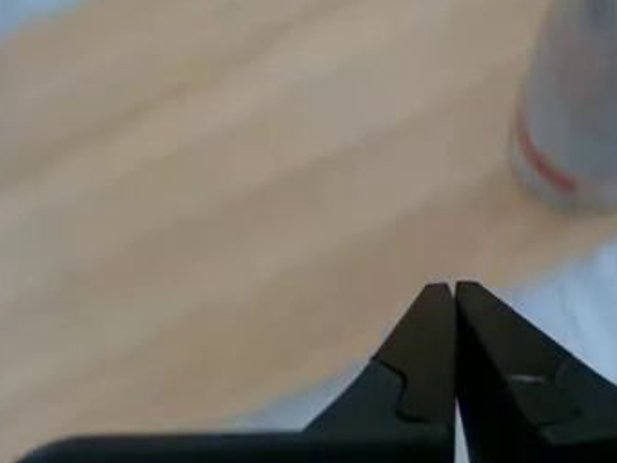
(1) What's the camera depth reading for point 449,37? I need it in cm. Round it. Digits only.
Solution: 23
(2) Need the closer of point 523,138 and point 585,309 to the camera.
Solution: point 523,138
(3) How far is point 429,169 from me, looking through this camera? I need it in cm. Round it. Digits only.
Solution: 23
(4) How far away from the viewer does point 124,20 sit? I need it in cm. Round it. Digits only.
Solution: 27
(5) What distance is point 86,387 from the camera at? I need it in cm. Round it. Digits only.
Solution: 25
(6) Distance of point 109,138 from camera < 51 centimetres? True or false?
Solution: true
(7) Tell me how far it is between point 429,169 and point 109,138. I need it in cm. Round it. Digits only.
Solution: 13
